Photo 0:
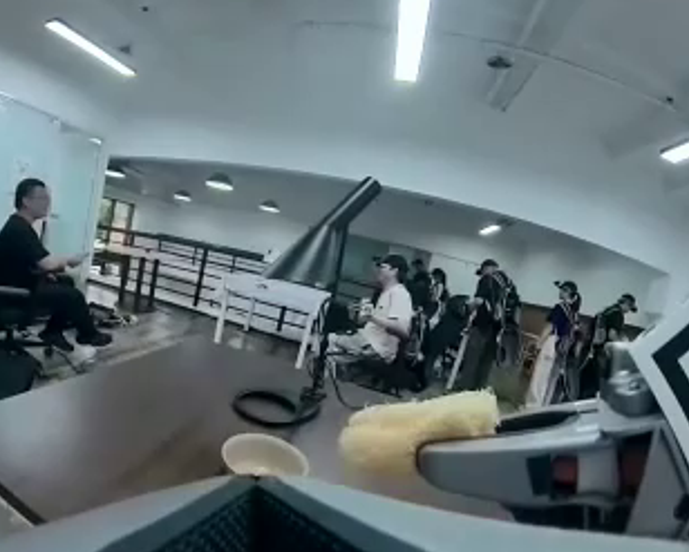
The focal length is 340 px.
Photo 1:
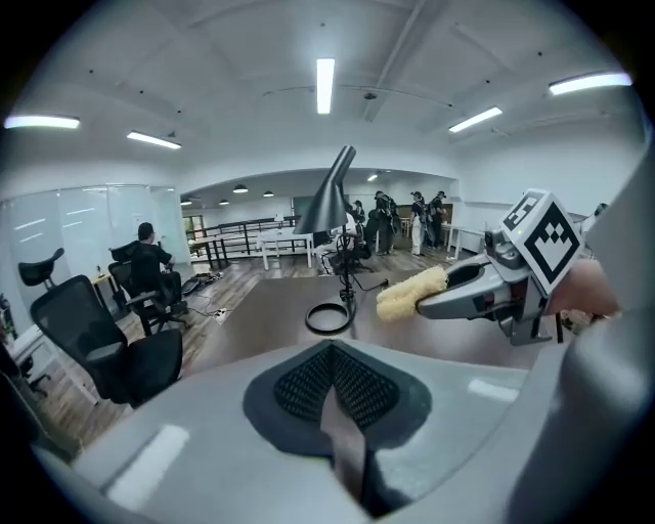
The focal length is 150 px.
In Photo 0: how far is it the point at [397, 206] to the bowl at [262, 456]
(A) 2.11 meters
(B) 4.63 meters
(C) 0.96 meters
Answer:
B
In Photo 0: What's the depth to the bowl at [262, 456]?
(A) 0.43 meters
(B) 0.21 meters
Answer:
A
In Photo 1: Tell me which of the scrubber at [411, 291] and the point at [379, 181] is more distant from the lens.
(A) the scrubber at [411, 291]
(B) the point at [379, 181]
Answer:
B
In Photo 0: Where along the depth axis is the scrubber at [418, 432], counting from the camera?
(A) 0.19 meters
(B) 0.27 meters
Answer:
A
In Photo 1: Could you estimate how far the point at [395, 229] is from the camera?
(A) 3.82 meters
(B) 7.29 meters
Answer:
A
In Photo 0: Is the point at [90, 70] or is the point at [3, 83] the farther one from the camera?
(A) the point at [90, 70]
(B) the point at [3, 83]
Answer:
A
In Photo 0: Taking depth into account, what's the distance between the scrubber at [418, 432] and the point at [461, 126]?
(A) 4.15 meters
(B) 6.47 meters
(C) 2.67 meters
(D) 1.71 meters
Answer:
A
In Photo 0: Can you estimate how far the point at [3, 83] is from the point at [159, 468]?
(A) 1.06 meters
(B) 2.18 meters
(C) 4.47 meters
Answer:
C
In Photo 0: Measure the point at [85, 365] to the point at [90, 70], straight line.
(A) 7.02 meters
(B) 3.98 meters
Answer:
B
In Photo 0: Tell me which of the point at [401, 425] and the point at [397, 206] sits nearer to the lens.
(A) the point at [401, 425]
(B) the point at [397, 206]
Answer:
A
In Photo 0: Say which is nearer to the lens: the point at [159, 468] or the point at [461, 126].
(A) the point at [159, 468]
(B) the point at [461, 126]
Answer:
A
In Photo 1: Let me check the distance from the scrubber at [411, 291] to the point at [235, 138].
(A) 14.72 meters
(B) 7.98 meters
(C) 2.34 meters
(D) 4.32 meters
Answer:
D
